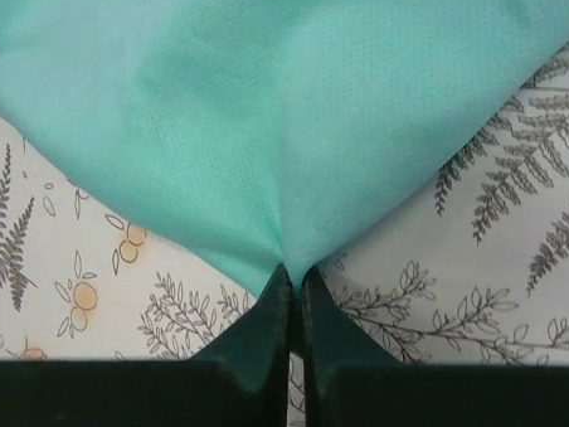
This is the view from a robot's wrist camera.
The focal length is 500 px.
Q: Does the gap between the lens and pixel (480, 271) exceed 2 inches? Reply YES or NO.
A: YES
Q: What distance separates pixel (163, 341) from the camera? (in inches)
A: about 7.1 inches
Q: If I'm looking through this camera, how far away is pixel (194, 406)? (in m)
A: about 0.033 metres
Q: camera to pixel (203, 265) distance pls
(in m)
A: about 0.171 metres
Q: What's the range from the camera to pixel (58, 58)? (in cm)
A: about 18.4 centimetres
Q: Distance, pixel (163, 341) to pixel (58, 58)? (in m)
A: about 0.111 metres
